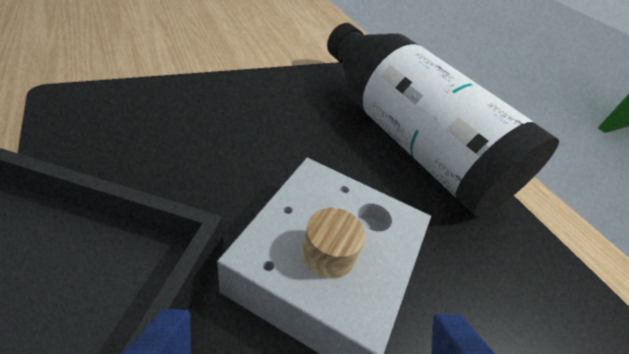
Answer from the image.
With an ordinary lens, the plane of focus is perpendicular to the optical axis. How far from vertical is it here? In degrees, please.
45 degrees

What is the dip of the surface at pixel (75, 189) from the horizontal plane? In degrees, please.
90 degrees

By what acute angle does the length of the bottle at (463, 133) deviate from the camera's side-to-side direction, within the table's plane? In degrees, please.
59 degrees

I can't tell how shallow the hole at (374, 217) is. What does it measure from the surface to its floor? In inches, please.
0.4 in

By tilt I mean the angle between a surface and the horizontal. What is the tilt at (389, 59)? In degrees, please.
38 degrees

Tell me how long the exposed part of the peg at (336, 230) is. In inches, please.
0.7 in

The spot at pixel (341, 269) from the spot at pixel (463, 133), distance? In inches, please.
4.3 in

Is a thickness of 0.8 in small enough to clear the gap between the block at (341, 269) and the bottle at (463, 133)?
Yes

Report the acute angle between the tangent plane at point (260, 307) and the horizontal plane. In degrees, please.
90 degrees

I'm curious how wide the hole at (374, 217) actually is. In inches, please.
0.7 in

